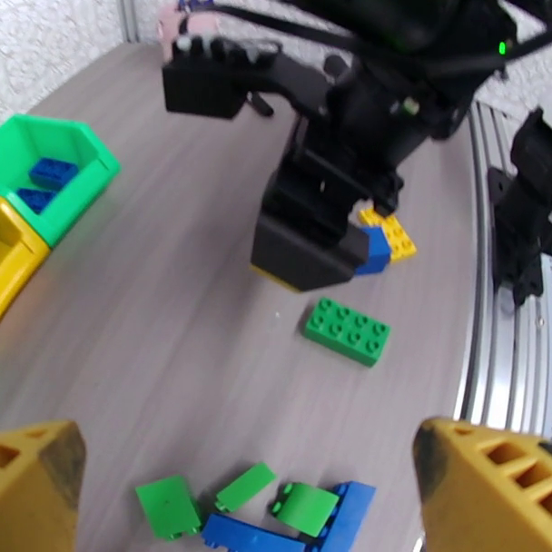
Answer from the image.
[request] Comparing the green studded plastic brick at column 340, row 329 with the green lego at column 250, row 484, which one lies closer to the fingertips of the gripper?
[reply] green lego
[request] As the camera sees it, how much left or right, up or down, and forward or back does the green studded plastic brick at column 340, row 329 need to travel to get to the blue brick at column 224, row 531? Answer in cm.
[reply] left by 8.7; down by 11.7; back by 9.0
